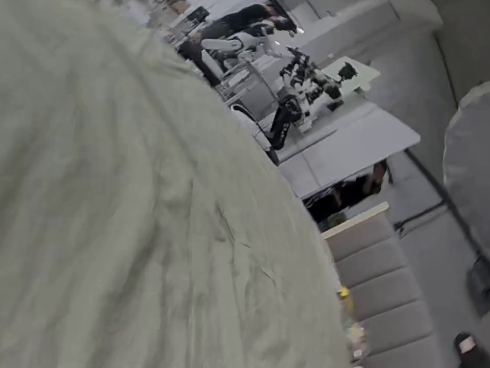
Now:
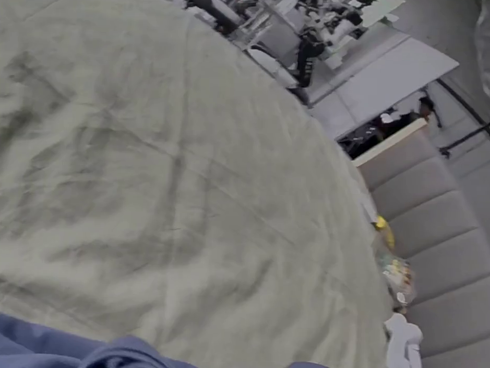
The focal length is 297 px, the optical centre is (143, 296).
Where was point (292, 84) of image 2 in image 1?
[267, 147]
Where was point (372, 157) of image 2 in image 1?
[338, 232]
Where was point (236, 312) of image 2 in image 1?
out of view
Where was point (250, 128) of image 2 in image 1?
[280, 237]
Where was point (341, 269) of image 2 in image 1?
[326, 339]
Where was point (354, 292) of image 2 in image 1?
[332, 355]
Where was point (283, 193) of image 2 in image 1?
[300, 291]
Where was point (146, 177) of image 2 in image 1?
[264, 301]
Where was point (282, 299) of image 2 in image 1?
out of view
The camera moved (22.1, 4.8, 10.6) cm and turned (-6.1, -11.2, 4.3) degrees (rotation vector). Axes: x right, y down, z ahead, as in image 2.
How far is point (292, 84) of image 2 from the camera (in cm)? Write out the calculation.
Match in image 1: (267, 147)
Lens distortion: too large to triangulate
Depth by eye ≈ 188.2 cm
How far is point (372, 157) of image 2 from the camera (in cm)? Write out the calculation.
Match in image 1: (338, 232)
Lens distortion: too large to triangulate
Depth by eye ≈ 86.4 cm
